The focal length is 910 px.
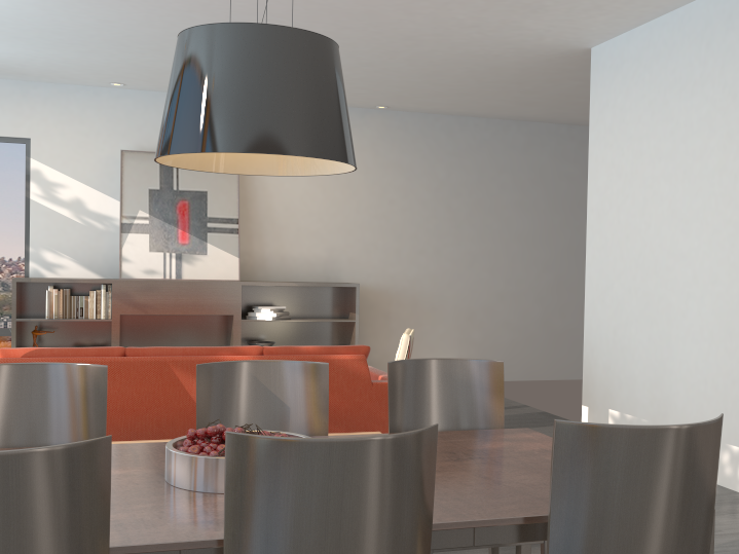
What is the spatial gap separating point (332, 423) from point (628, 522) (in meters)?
3.50

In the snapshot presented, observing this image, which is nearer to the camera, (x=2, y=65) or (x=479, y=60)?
(x=479, y=60)

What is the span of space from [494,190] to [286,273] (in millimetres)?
2699

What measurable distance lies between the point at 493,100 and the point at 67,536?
8462 millimetres

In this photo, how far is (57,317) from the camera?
900cm

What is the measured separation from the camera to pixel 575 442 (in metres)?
2.10

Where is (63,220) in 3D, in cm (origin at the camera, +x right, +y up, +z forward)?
(-314, 58, 962)

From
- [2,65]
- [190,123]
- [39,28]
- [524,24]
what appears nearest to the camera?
[190,123]

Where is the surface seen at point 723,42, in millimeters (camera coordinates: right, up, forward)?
(2237, 1484, 5666)

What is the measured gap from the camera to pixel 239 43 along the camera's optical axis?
7.88 feet

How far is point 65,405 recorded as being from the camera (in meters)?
3.20

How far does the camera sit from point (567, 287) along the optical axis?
11130 millimetres

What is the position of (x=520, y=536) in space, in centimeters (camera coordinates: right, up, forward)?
(38, -64, 224)

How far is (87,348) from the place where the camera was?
5.13 m

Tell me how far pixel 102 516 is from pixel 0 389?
1.48m

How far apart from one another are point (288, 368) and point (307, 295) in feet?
22.1

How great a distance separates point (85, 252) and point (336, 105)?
7712mm

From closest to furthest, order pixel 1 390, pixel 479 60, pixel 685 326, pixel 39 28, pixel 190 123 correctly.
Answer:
pixel 190 123 → pixel 1 390 → pixel 685 326 → pixel 39 28 → pixel 479 60

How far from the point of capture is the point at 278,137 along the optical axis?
2.37 meters

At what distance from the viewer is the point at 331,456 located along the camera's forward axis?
1.86 metres

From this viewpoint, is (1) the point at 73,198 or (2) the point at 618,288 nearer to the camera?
(2) the point at 618,288

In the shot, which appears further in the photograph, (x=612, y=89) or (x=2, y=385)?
(x=612, y=89)

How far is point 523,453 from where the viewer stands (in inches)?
118
